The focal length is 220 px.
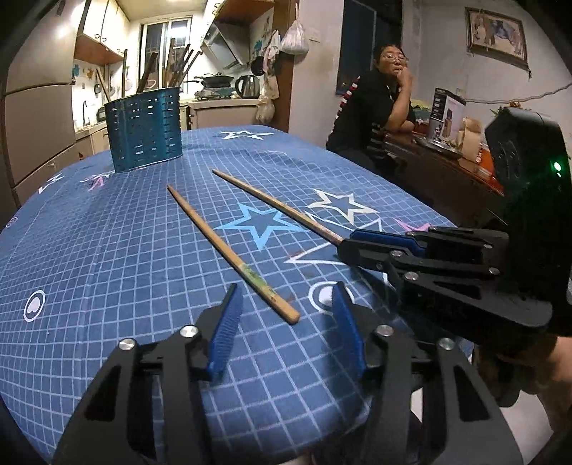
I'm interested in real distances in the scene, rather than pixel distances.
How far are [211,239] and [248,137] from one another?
0.41m

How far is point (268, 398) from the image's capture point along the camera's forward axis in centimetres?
8.0

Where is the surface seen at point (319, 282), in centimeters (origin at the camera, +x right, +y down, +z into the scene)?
(2.1, 3.0, 14.2)

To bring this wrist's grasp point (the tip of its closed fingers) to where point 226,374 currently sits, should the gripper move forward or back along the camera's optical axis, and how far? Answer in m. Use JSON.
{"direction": "back", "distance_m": 0.043}

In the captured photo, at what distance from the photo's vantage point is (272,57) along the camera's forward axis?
3.371 ft

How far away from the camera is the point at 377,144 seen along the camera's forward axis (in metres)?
0.95

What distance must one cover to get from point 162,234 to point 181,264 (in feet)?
0.16

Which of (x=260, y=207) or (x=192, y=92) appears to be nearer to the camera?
(x=260, y=207)

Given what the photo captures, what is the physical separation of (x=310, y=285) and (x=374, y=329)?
0.07 meters

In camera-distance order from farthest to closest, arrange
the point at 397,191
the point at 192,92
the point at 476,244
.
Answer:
the point at 192,92
the point at 397,191
the point at 476,244

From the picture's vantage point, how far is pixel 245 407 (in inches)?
2.97

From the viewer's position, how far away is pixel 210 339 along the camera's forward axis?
0.235 ft

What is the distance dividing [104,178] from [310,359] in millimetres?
430

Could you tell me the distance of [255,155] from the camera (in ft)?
1.15

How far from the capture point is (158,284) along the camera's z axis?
0.421ft

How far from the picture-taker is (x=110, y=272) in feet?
0.42

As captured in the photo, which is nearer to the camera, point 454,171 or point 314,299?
point 314,299

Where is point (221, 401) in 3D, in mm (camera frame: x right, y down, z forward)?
(-30, 75, 76)

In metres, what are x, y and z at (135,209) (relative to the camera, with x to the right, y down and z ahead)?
(-0.172, -0.031, 0.204)

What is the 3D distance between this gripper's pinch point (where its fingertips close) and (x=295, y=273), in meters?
0.02

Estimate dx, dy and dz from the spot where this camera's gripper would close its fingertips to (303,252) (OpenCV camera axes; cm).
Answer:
(1.3, -2.3, 3.4)

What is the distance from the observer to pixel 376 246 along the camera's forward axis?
13.9cm

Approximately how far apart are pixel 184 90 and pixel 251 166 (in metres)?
3.31

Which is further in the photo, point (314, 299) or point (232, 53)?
point (232, 53)

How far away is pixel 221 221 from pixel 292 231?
0.07m

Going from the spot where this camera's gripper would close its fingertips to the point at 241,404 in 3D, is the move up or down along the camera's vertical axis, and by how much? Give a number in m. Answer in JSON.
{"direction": "down", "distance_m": 0.041}

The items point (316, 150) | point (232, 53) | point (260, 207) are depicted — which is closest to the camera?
point (260, 207)
